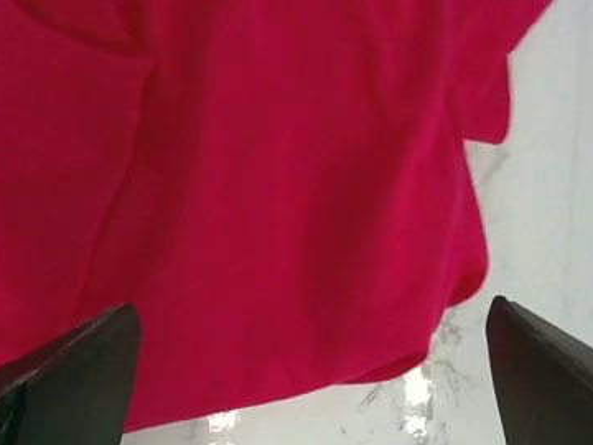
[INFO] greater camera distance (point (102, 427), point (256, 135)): point (256, 135)
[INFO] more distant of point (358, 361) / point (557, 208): point (557, 208)
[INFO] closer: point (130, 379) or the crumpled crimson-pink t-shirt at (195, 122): point (130, 379)
